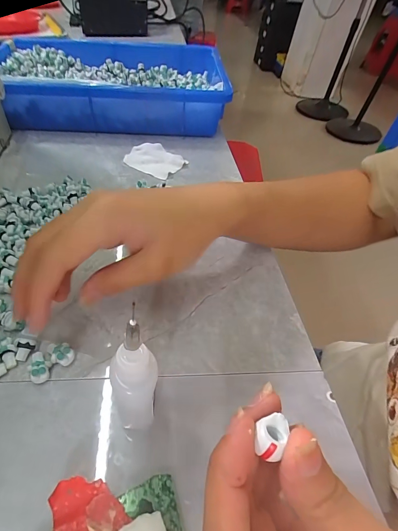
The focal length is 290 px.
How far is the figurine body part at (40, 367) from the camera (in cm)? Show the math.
Edges: (39, 351), (39, 384)
Real span ~ 2.1 cm
Span in pixels = 384 - 351 = 33 px
Distance from the camera = focal length * real span / span in pixels = 290 * 2.1 / 33 = 18.5 cm
